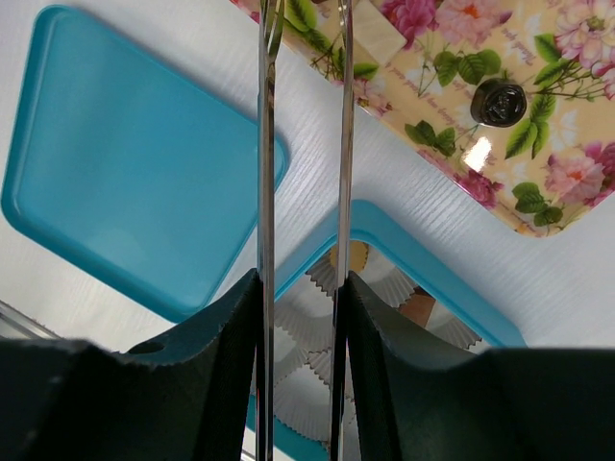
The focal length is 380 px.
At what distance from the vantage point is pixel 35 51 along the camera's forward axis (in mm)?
251

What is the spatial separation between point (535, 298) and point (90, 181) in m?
0.345

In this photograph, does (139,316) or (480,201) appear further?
(139,316)

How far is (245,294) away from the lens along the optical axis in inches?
4.38

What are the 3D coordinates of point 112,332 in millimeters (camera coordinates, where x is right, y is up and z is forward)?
(-185, -97, 352)

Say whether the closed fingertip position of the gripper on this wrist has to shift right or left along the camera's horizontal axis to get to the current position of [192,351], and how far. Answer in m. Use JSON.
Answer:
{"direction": "left", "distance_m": 0.018}

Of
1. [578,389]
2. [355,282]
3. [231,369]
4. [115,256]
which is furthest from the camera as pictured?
[115,256]

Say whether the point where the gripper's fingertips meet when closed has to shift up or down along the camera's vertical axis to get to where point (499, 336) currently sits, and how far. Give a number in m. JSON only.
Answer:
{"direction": "down", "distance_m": 0.049}

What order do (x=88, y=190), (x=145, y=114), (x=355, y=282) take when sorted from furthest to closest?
(x=88, y=190) → (x=145, y=114) → (x=355, y=282)

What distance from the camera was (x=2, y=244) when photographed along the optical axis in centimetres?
32.9

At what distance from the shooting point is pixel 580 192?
23.0 cm

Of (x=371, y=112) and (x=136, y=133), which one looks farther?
(x=136, y=133)

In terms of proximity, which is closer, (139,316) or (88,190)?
(88,190)

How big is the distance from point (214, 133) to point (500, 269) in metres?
0.222

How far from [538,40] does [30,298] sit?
448mm

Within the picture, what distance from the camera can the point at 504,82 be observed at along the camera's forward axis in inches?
8.49

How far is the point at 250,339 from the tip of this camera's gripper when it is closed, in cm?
4.8

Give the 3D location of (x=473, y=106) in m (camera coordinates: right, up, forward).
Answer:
(0.097, 0.073, 0.220)

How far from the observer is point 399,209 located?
0.260 m

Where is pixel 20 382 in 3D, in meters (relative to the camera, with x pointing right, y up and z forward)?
(-0.025, -0.013, 0.032)

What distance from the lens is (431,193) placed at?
252mm

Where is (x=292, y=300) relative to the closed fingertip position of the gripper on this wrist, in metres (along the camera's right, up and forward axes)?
(-0.010, -0.038, 0.150)

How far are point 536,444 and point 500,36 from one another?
23.4 cm

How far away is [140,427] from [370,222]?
196 millimetres

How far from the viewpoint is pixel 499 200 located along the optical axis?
240 millimetres

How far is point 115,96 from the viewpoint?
10.21 inches

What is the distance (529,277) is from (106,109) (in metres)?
0.323
